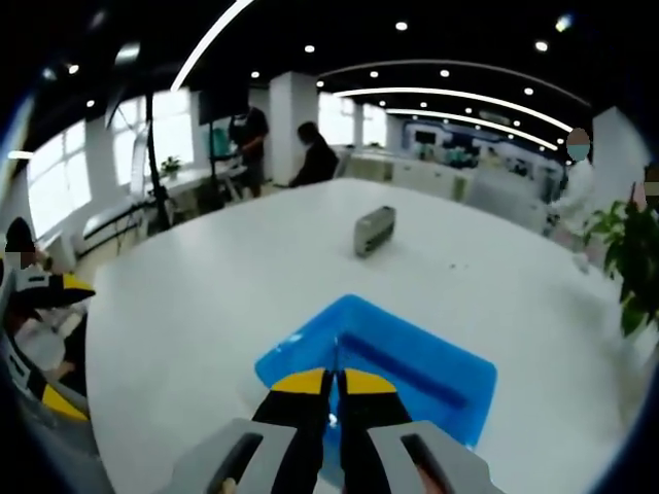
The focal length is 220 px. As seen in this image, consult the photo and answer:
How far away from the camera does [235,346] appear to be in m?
0.22

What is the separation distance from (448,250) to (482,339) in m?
0.24

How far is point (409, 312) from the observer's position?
0.27 metres

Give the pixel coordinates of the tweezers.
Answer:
(336,355)

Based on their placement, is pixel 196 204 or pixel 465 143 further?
pixel 465 143

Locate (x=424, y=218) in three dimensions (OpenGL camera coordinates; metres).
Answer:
(0.268, 0.128, -0.585)

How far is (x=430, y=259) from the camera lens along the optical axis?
0.39m

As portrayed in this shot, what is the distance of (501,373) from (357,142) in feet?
19.14

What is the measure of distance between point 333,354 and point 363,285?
13.4 cm

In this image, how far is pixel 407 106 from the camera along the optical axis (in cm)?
438.1

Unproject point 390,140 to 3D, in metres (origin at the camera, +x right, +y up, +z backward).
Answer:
(1.596, 3.325, -5.145)

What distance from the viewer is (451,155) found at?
12.421 ft

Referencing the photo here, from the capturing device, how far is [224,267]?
0.37 meters

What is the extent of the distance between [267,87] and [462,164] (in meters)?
4.36

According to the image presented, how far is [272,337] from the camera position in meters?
0.24

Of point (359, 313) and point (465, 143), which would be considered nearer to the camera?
point (359, 313)

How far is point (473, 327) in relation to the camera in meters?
0.24

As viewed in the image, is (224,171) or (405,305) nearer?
(405,305)
